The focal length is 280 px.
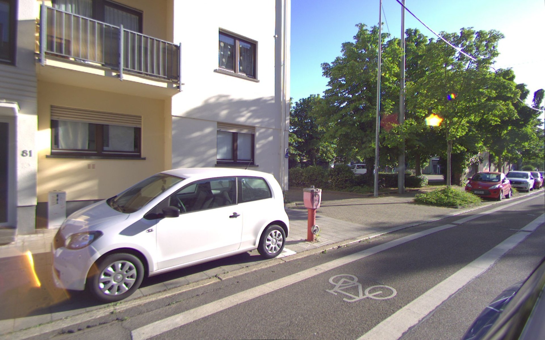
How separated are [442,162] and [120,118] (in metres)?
26.8

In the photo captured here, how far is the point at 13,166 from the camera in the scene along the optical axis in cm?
568

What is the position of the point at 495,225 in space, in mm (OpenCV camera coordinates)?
(6210, 1553, 7735)

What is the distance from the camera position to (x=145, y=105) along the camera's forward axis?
25.2 ft

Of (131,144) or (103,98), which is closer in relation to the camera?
(103,98)

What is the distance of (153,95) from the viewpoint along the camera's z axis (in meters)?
7.60

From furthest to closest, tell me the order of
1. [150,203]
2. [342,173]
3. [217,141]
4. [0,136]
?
[342,173], [217,141], [0,136], [150,203]

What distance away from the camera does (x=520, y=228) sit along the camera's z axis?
721cm

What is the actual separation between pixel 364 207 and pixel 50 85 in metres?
9.86

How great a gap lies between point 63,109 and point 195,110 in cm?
307

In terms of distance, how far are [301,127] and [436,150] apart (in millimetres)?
22617

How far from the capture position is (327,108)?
15.5m

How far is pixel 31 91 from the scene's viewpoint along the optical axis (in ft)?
18.7

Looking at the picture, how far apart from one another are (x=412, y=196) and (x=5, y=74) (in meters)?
15.3

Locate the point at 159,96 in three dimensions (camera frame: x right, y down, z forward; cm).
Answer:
(-298, -186, 770)

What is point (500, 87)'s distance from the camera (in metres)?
12.2

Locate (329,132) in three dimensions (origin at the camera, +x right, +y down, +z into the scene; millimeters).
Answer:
(3211, -1760, 14934)

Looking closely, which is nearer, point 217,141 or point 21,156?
point 21,156

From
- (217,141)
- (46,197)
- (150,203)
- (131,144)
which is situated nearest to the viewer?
(150,203)

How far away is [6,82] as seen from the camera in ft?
17.9

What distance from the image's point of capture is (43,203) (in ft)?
20.7

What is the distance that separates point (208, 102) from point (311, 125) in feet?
109

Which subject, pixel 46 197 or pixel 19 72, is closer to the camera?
pixel 19 72
